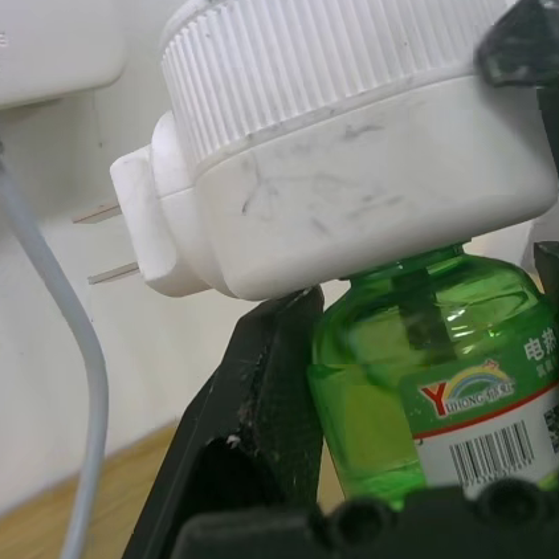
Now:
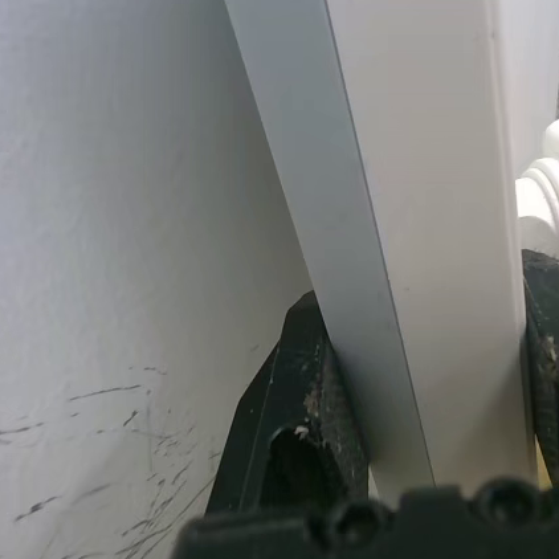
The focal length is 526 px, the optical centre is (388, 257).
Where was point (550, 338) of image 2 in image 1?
on the gripper
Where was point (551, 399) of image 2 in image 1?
on the gripper
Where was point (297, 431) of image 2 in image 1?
on the gripper
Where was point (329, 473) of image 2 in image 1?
on the gripper
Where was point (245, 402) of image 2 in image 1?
on the gripper
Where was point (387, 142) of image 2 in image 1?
out of view
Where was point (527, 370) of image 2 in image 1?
on the gripper
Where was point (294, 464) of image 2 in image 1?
on the gripper
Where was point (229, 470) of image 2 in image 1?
on the gripper
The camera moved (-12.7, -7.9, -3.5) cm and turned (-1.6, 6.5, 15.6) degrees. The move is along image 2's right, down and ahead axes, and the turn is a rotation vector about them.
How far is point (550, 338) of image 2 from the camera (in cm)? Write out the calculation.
Match in image 1: it moves with the camera, so can't triangulate
Estimated depth ≈ 6.5 cm
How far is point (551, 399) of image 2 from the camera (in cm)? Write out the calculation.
Match in image 1: it moves with the camera, so can't triangulate
Estimated depth ≈ 6.4 cm
